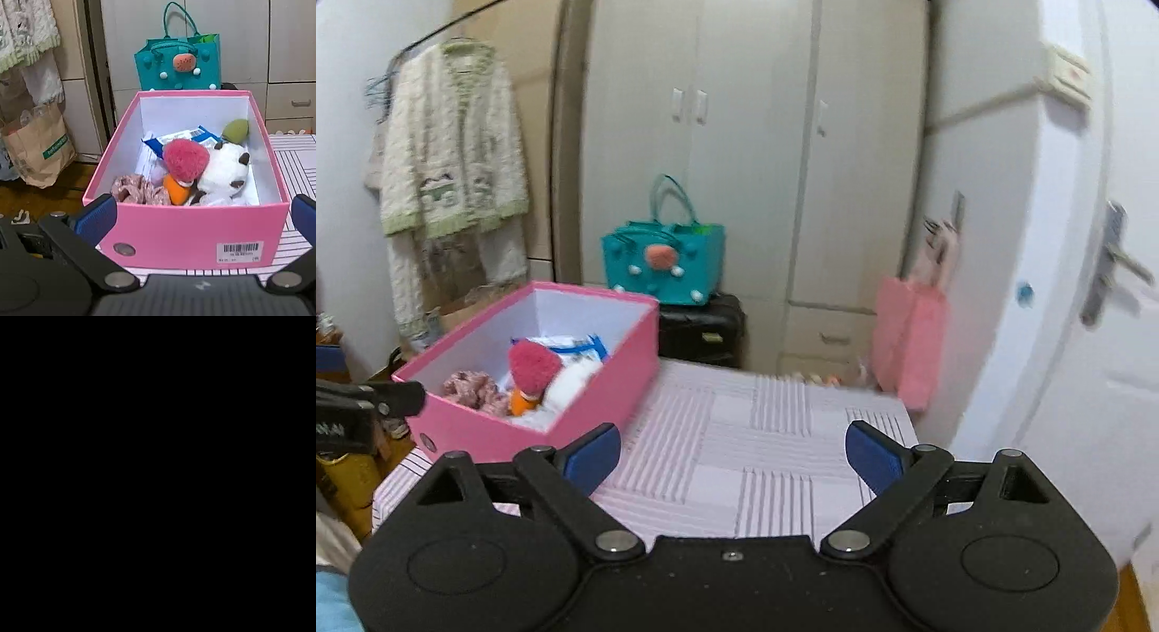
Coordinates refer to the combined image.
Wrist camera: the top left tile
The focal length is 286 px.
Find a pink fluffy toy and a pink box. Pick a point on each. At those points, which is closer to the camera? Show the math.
Pink fluffy toy: at (186, 158), depth ≈ 38.0 cm
Pink box: at (186, 234), depth ≈ 27.0 cm
Compare the depths: 27.0 < 38.0
Closer to the camera: pink box
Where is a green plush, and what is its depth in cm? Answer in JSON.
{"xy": [236, 130], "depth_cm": 49.6}
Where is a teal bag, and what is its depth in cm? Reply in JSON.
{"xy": [179, 63], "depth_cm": 95.9}
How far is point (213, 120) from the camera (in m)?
0.518
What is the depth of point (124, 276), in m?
0.060
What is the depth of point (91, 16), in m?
1.151
